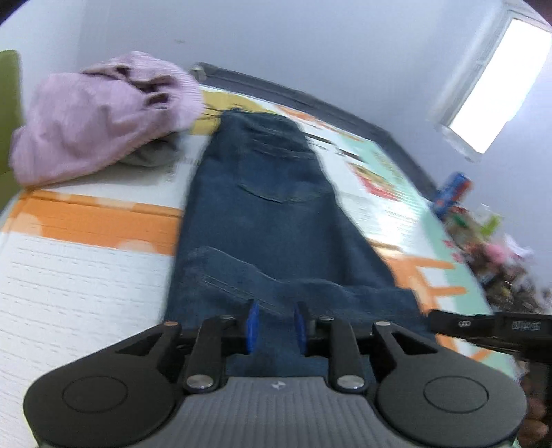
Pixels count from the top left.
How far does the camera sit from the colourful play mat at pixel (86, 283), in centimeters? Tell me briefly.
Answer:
The distance from the camera to the colourful play mat at pixel (86, 283) is 17.8 centimeters.
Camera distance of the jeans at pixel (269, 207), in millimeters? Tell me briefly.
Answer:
The range from the camera to the jeans at pixel (269, 207) is 313 millimeters.
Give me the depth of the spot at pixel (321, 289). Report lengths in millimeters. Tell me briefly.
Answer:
In camera coordinates, the spot at pixel (321, 289) has a depth of 229 millimeters.
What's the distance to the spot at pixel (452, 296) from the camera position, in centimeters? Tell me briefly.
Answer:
The spot at pixel (452, 296) is at a depth of 41.3 centimeters.
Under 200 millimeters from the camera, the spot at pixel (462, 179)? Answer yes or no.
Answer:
no
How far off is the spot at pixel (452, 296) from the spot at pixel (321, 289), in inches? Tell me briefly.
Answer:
distance from the spot at pixel (321, 289) to the spot at pixel (452, 296) is roughly 14.0 inches
